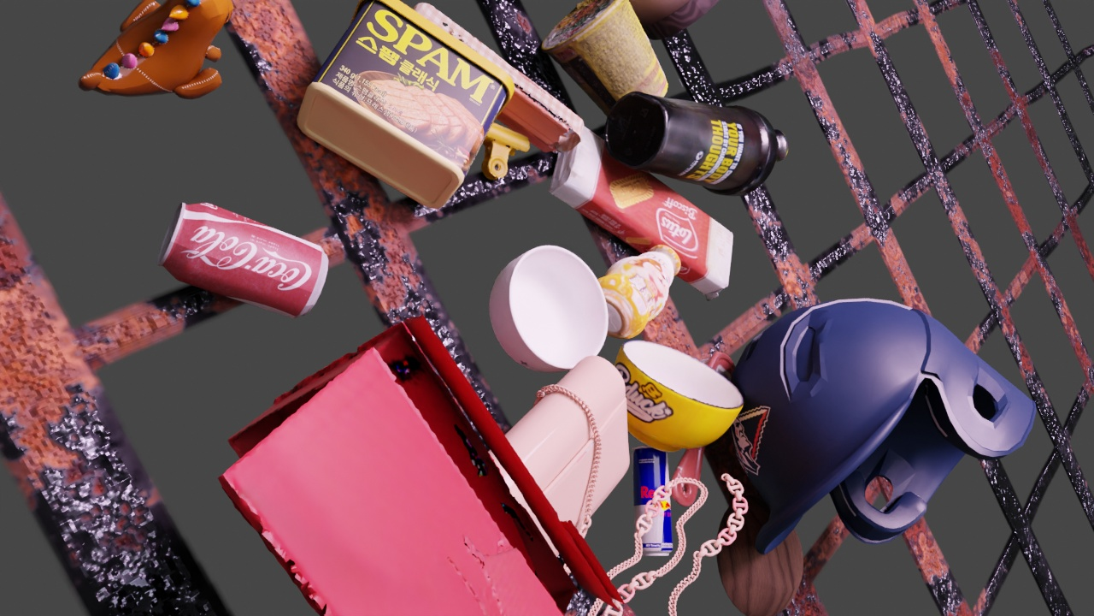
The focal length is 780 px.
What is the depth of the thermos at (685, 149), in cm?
79.1
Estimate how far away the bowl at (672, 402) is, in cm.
70.1
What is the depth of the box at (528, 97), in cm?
68.6
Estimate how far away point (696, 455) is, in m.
0.744
